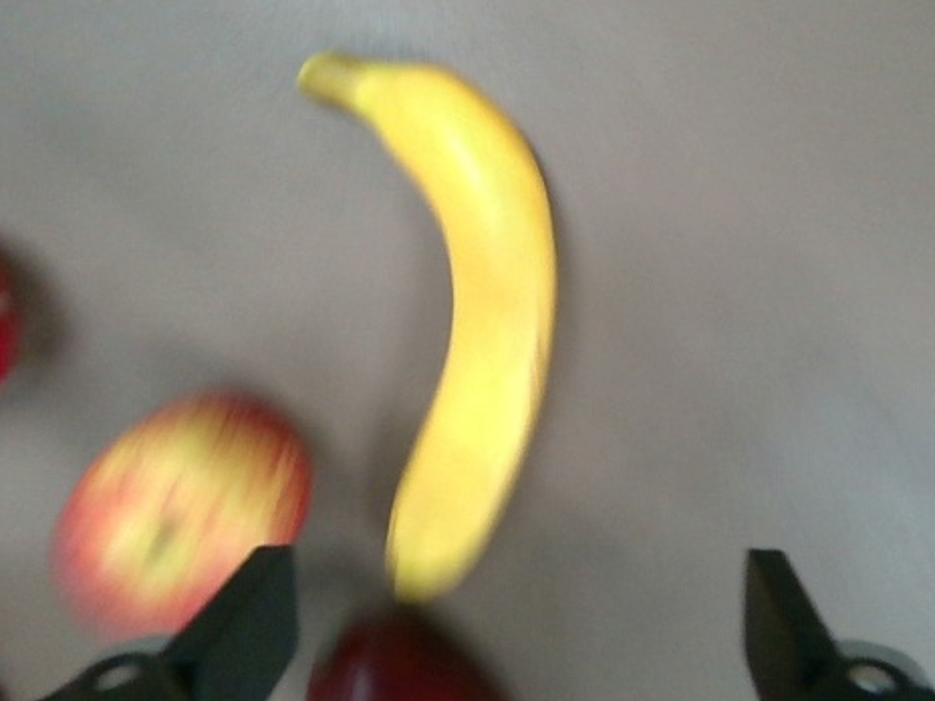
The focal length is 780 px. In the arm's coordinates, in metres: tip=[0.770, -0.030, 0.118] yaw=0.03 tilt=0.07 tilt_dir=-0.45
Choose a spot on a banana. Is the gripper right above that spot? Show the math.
Banana: at (486, 289)
Spot straight below the gripper: (519, 448)
Error right in the picture: about -0.008 m
Error up in the picture: about 0.054 m
Picture right, in the arm's axes = (cos(yaw), sin(yaw)) = (cos(0.03), sin(0.03)) = (1.000, 0.030)
Picture up, in the arm's axes = (-sin(yaw), cos(yaw)) = (-0.030, 1.000)
Move = error right * picture right + error up * picture up = -0.008 * (1.000, 0.030) + 0.054 * (-0.030, 1.000) = (-0.010, 0.054) m
New position = tip + move = (0.770, -0.030) + (-0.010, 0.054) = (0.760, 0.024) m
Length of the move = sqrt((-0.010)^2 + 0.054^2) = 0.055 m
Lined up (within 0.02 m)? 0.055 >= 0.02, so no
